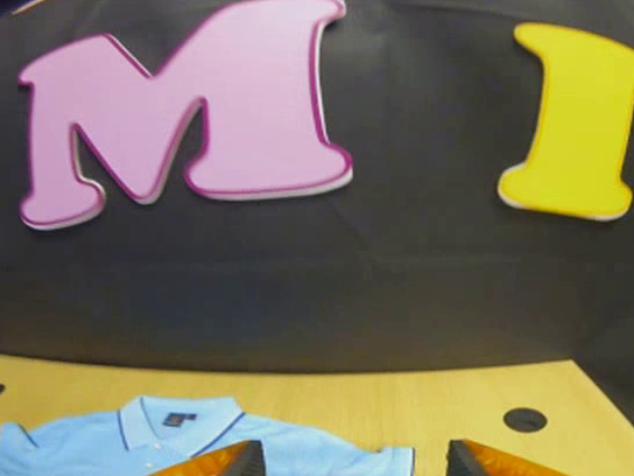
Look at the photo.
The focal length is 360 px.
Question: How far does the camera sit from the pale wooden counter at (354, 385) in centimetres?
Answer: The camera is 44.6 centimeters from the pale wooden counter at (354, 385).

Question: Which is more close to camera, the table at (424, 385) or the surface at (613, 140)?
Answer: The surface at (613, 140) is the nearer one.

Question: Please verify whether the lens is less than 68 centimeters from the surface at (195, 455).
Answer: yes

Question: Distance from camera to the surface at (339, 165) minus distance to the surface at (303, 72): what is it in centimetres?
Answer: 4.4 centimeters.

Question: Find the distance between the surface at (60, 292) and the camera. (Unit: centimetres)
Answer: Close to 41.7 centimeters.

Question: In this picture, how far from the camera is the surface at (416, 153) in centimetres?
Answer: 31.6 centimeters, roughly.

Question: Estimate the real-world distance between the table at (424, 385) and the surface at (163, 156). (Unit: centimetres)
Answer: I'd say 45.7 centimeters.

